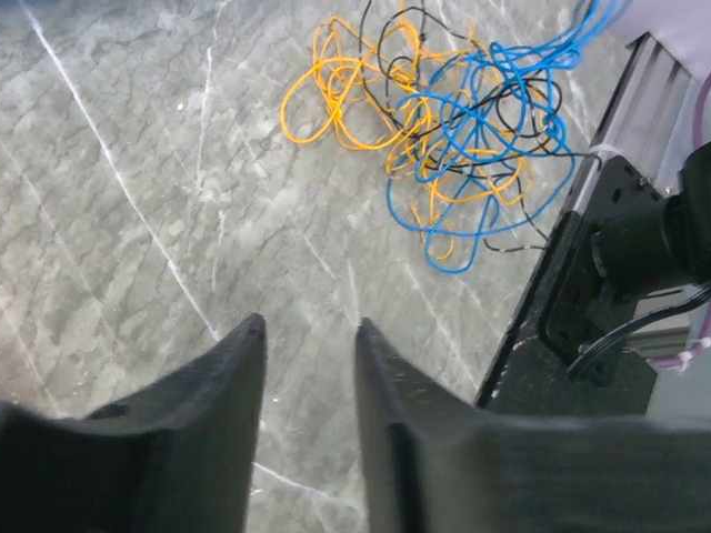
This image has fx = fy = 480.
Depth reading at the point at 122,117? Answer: 25.4 cm
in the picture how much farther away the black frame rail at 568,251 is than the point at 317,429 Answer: 11.7 cm
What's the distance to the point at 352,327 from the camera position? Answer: 28.3 cm
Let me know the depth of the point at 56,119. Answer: 23.8 cm
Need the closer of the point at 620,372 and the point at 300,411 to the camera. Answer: The point at 300,411
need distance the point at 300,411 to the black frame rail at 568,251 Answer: 24.2 cm
